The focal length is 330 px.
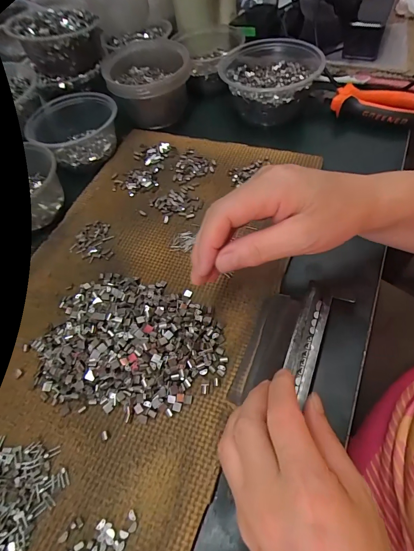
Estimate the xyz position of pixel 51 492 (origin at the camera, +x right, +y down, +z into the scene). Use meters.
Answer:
(-0.110, 0.153, 0.236)

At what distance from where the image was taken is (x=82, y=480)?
0.239 m

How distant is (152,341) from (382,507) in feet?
0.786

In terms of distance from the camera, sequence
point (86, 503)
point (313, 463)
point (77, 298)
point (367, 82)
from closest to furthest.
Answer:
point (313, 463)
point (86, 503)
point (77, 298)
point (367, 82)

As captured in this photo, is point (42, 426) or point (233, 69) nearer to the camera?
point (42, 426)

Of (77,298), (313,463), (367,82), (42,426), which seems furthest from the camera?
(367,82)

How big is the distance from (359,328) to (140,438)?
0.200 m

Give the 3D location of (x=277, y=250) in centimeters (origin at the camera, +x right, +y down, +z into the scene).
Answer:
(4.6, -1.6, 21.6)

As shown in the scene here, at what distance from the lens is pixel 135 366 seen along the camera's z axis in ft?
0.879

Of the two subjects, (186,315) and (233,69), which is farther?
(233,69)

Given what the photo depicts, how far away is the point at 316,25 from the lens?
0.494 metres

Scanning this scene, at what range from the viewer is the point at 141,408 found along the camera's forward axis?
257 mm

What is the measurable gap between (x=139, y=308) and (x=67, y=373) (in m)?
0.077

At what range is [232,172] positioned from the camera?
1.321 ft

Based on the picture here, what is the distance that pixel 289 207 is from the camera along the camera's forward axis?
210 mm

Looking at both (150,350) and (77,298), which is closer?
(150,350)

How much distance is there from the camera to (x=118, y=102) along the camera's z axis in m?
0.442

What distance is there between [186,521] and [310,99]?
0.497 m

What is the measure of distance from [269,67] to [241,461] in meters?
0.506

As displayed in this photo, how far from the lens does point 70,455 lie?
0.818 ft

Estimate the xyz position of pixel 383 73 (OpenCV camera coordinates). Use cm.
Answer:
(26.0, -29.9, 49.1)

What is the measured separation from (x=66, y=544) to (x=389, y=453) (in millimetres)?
262

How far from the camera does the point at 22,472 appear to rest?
0.244 meters
